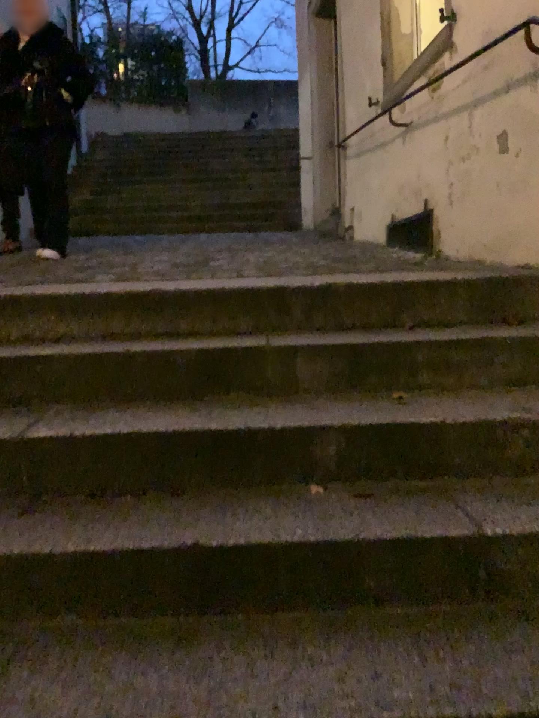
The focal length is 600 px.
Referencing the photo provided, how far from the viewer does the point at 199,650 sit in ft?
3.66

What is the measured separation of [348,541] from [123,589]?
476mm

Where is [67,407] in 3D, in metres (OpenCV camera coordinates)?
(-0.58, 0.16, 1.75)

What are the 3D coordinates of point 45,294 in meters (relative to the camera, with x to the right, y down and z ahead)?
(-0.80, -0.20, 2.15)

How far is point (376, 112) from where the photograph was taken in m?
4.17

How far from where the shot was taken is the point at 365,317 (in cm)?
207

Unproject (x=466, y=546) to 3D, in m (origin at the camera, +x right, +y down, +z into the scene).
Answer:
(0.41, 0.41, 1.25)

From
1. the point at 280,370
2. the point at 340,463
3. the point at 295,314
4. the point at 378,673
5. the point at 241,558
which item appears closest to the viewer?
the point at 378,673

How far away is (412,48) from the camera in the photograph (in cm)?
385

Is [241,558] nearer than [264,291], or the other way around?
[241,558]

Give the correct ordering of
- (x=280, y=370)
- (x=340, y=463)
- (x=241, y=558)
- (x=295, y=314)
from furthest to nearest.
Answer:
1. (x=295, y=314)
2. (x=280, y=370)
3. (x=340, y=463)
4. (x=241, y=558)

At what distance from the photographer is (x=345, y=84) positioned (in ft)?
15.4

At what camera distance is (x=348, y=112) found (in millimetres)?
4695

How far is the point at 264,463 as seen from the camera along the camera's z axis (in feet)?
5.00

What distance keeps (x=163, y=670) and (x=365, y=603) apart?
16.8 inches

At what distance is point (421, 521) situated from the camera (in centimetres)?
130

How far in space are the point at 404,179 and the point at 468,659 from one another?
9.96 ft

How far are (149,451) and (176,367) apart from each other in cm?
35

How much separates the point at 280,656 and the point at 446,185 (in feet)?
8.27

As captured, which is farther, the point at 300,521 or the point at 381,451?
the point at 381,451

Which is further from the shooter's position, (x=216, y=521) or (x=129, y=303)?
(x=129, y=303)

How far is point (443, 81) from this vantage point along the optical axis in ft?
9.85

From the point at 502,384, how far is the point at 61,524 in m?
1.24
